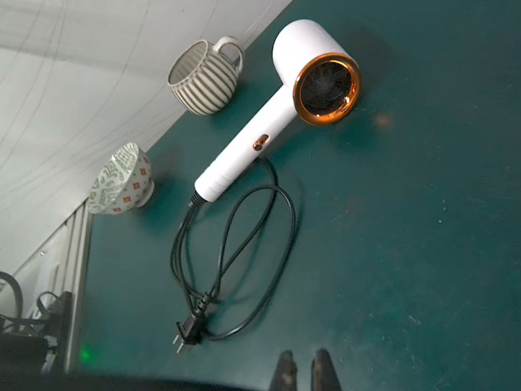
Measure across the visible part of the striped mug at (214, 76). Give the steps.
Physical size ~ 10.7 cm
Opposite edges: (187, 49), (232, 94)
Size in pixels = sqrt((232 - 187)**2 + (94 - 49)**2) = 64 px
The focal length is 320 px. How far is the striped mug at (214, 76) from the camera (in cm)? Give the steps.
Distance = focal length * physical size / size in pixels = 320 * 10.7 / 64 = 53.5 cm
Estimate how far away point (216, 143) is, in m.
0.510
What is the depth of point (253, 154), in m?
0.409
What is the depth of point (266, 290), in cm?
31.3
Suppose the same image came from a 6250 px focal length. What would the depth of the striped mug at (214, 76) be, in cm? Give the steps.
Distance = focal length * physical size / size in pixels = 6250 * 10.7 / 64 = 1044.9 cm
